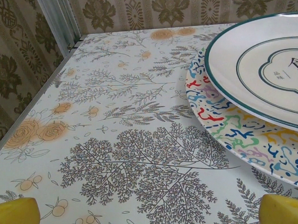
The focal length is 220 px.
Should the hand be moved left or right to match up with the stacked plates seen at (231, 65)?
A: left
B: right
B: right

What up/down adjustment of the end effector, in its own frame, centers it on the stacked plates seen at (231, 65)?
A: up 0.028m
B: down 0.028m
A: up 0.028m

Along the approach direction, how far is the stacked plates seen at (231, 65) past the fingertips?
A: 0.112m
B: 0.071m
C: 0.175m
C: 0.175m

